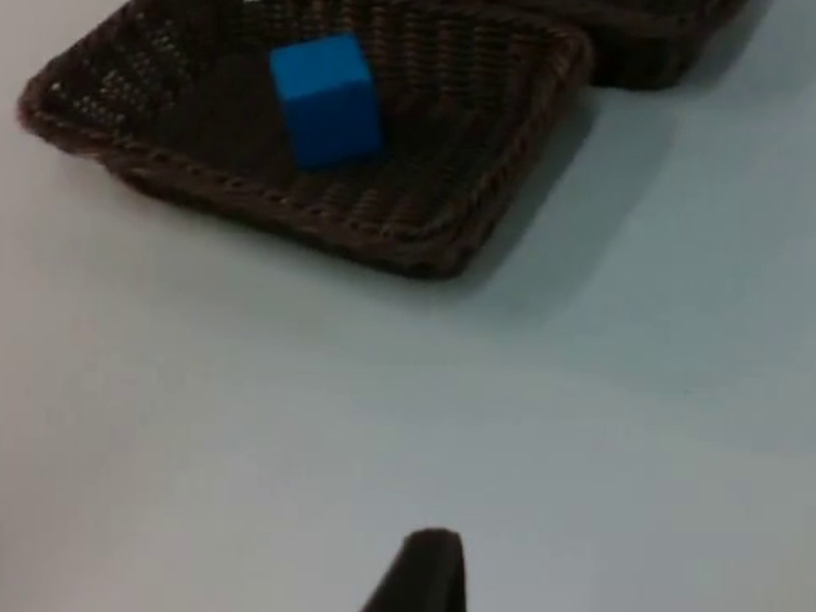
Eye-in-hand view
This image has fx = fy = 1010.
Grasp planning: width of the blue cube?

roughly 51mm

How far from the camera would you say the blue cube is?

roughly 560mm

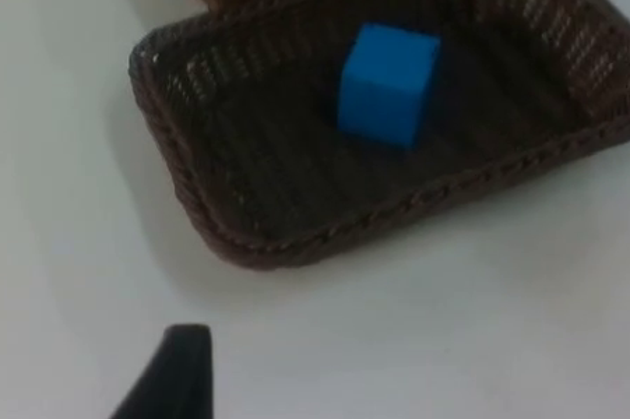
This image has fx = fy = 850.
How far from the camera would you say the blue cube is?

roughly 509mm

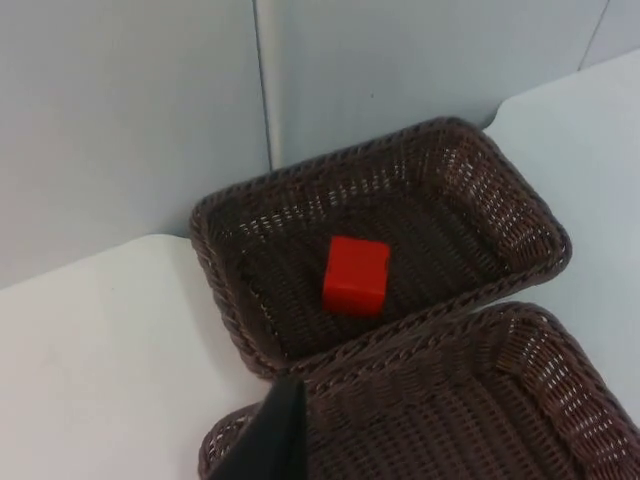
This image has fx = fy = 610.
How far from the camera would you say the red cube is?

roughly 499mm

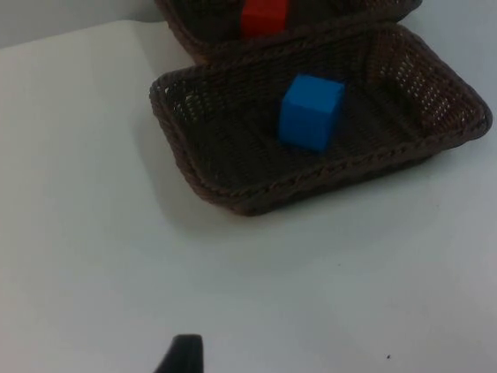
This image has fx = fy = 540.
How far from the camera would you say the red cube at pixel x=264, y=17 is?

roughly 612mm

